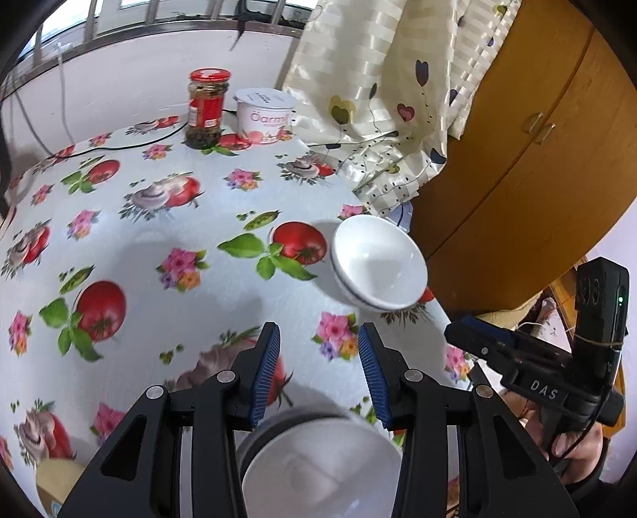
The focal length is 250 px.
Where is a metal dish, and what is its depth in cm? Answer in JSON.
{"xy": [263, 430], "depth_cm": 14.6}
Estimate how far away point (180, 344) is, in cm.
18.9
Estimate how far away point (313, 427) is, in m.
0.128
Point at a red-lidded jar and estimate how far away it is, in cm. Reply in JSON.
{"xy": [207, 107], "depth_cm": 28.8}
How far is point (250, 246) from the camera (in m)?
0.272
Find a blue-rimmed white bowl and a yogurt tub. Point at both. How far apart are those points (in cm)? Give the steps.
Blue-rimmed white bowl: pixel (378, 267), depth ≈ 28.9 cm
Yogurt tub: pixel (265, 115), depth ≈ 34.8 cm
Offset across the image ≈ 30.1 cm
Depth offset = 34.8 - 28.9 = 5.9 cm
Total distance = √(offset across the image² + depth offset²) = √(30.1² + 5.9²) = 30.7 cm
